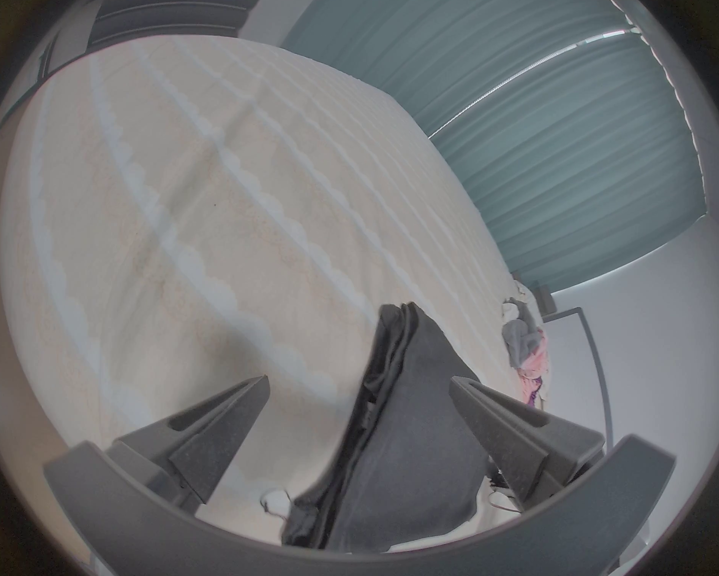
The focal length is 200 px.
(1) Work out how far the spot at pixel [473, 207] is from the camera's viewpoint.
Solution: about 0.944m
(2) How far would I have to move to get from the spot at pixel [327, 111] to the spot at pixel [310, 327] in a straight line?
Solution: about 0.359m
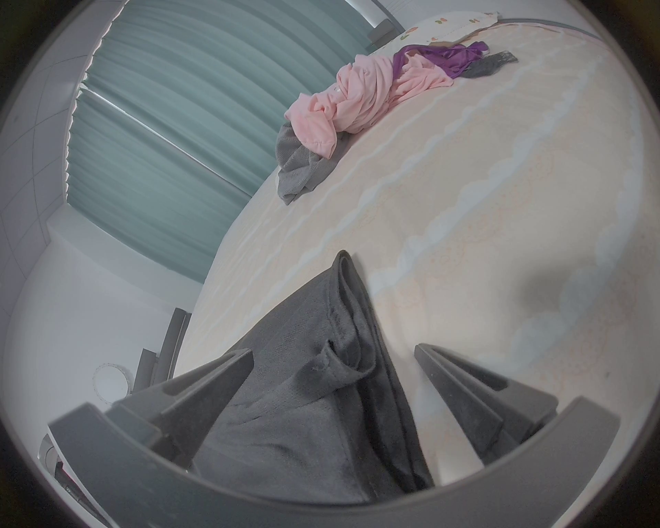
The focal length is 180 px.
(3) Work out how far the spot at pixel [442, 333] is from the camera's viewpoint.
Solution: about 0.072m
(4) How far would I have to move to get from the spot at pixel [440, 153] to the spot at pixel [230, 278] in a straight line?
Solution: about 0.486m
